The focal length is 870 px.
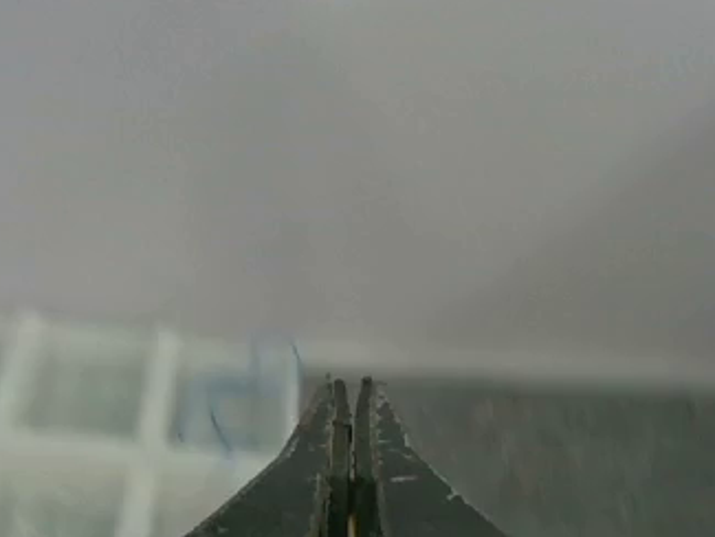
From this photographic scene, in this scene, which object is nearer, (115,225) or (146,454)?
(146,454)

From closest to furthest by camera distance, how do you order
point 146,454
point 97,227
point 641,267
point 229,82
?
point 146,454, point 229,82, point 97,227, point 641,267

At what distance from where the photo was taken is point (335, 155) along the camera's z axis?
785 mm

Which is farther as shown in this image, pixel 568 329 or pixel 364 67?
pixel 568 329

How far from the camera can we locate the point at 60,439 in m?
0.676

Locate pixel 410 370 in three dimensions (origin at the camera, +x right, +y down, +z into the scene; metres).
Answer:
(0.057, 0.111, 0.935)

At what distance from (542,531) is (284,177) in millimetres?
410

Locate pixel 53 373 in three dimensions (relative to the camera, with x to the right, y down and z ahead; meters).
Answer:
(-0.289, 0.100, 0.819)

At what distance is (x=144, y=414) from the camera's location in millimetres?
710

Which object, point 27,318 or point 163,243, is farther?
point 163,243

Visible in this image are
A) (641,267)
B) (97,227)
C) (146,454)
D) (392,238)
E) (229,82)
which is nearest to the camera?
(146,454)

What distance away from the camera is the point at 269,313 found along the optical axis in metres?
0.897

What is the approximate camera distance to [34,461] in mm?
674

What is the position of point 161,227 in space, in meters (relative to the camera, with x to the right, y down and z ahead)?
(-0.183, -0.038, 0.812)

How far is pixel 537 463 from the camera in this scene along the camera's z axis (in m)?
0.869

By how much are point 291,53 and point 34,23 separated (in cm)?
20.1

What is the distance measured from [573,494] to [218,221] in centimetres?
43.8

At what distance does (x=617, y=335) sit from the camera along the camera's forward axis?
0.984m

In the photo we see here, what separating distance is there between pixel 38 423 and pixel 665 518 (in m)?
0.610

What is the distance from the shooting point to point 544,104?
77.8 cm

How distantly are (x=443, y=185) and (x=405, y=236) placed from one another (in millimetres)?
66

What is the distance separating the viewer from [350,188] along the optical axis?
0.809 metres

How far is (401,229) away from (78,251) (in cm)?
30.9
